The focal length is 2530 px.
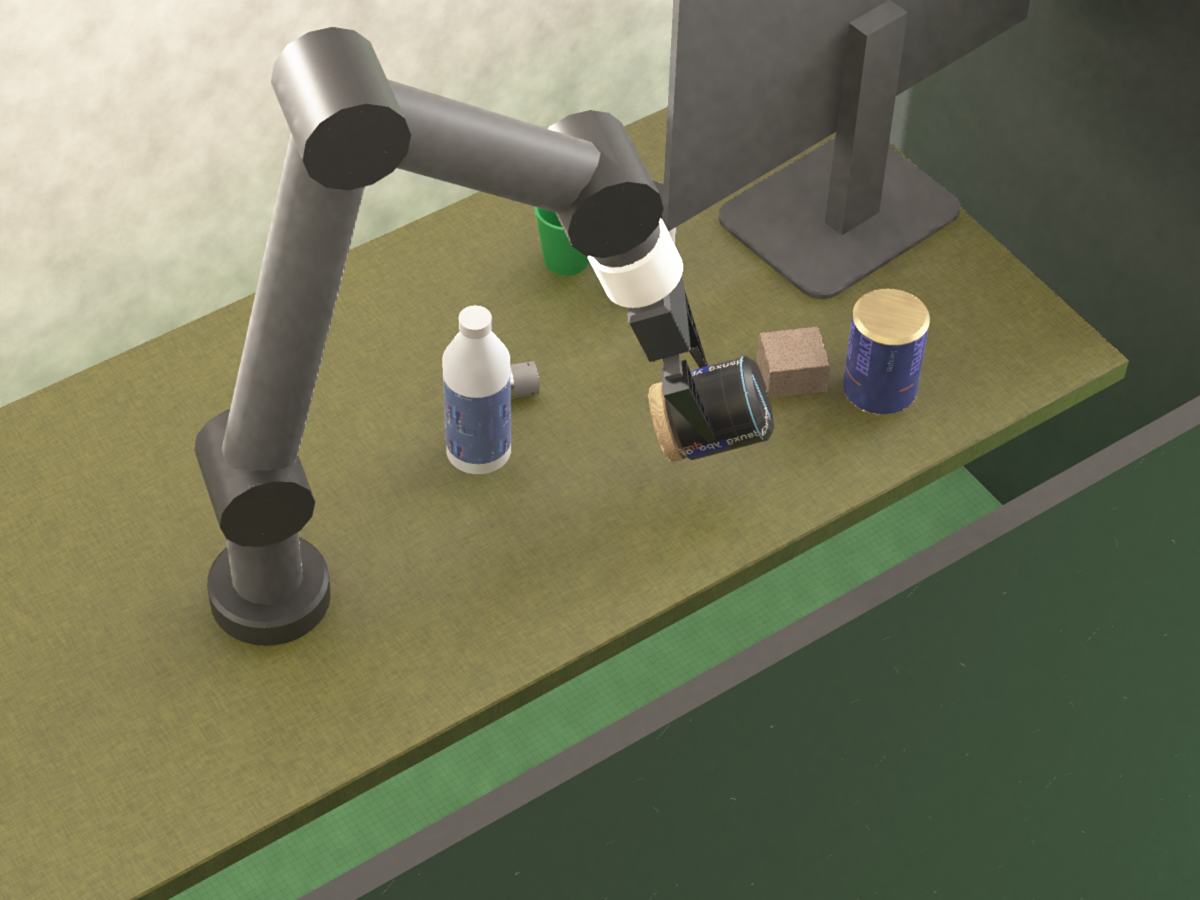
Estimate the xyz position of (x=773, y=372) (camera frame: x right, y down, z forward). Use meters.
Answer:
(0.170, -0.076, 2.476)

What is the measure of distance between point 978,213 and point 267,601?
1.10 m

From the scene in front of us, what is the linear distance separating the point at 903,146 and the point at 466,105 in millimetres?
1165

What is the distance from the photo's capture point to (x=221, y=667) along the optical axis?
89.87 inches

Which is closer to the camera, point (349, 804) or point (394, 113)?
point (394, 113)

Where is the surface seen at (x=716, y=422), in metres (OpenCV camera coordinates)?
(0.106, -0.025, 2.309)

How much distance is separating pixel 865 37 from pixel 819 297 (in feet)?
0.94

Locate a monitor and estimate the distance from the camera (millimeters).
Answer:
[796,97], 2469 millimeters

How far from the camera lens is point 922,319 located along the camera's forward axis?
7.964 ft

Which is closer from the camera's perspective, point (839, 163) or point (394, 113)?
point (394, 113)

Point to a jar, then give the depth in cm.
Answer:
[724, 407], 230.5 cm

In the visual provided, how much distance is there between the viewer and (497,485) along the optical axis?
2.43m

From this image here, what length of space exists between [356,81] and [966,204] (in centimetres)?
126.7

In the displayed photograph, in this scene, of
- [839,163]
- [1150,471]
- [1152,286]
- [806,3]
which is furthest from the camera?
[1152,286]

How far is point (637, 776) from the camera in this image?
5.450 ft

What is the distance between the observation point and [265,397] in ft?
6.85

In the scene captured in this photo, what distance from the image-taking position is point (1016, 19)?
8.746 ft

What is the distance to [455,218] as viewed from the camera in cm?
266.1

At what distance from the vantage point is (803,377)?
2489mm
